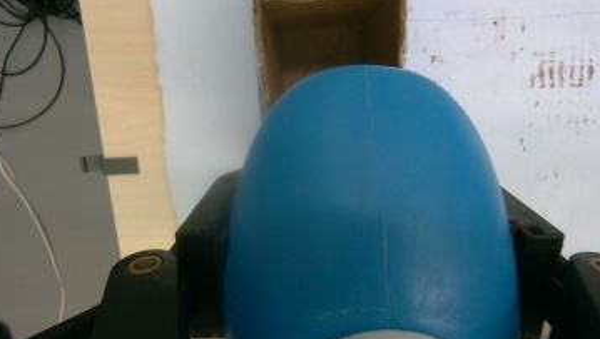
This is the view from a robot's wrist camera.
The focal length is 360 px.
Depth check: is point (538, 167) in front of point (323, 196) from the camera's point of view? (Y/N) N
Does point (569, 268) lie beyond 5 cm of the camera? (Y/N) Y
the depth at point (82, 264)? I'd estimate 121.8 cm.
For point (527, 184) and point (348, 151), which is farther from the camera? Point (527, 184) is farther.
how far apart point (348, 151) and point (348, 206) They're about 1.2 cm apart.
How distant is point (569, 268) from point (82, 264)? approx 141.4 cm
